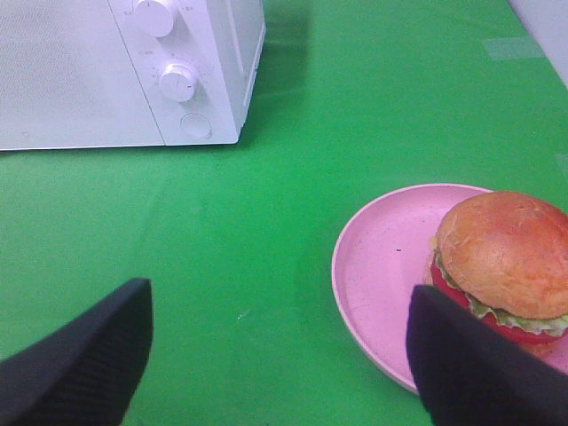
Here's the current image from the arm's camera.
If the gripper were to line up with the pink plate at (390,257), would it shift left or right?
My answer: right.
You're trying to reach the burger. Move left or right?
Should be right.
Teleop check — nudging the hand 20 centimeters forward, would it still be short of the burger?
no
